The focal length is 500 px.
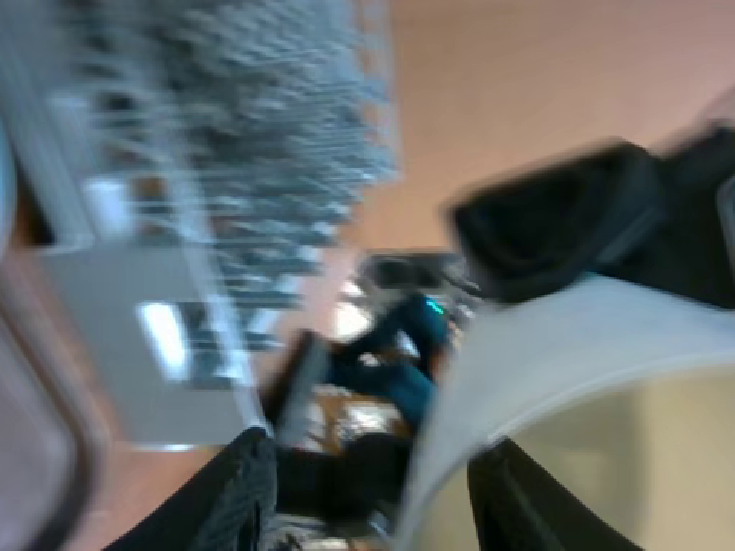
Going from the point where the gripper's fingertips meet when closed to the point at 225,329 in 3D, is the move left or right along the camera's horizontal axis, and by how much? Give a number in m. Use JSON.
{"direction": "left", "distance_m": 0.076}

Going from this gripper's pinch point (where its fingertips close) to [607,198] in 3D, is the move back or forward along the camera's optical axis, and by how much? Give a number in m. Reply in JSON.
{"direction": "forward", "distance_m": 0.041}

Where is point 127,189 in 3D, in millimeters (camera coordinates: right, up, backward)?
(-116, 42, -240)

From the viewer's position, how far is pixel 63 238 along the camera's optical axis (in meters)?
0.255

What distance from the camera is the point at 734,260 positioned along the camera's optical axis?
153 millimetres

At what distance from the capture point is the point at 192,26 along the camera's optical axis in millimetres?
386

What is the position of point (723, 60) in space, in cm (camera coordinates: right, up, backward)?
(49.4, 29.9, -68.3)

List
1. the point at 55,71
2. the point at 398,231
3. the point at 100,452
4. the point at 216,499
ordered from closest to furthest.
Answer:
the point at 216,499, the point at 55,71, the point at 100,452, the point at 398,231

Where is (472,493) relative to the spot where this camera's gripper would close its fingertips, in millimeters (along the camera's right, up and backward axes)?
(20, -7, 2)

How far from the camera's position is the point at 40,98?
0.220m

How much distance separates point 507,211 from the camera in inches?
6.05

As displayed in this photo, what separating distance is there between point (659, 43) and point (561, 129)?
0.166m

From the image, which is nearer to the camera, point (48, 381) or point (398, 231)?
point (48, 381)

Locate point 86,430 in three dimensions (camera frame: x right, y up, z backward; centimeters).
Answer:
(-17.0, -9.4, -29.8)

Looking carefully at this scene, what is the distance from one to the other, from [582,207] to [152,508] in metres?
0.359

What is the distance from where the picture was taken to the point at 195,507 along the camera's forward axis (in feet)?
0.206

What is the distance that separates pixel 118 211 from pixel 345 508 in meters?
0.312

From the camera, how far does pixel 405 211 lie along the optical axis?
901 millimetres

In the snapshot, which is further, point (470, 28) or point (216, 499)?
point (470, 28)

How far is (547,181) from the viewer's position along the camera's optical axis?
0.151m

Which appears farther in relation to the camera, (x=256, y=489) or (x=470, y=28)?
(x=470, y=28)

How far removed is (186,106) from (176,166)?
17.6 centimetres

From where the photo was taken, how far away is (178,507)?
63 mm

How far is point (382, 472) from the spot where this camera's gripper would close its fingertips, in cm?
36.3

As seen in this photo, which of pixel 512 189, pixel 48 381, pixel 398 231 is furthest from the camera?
pixel 398 231

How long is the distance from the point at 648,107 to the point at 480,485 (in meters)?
0.809

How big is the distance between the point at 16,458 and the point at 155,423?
7.9 cm
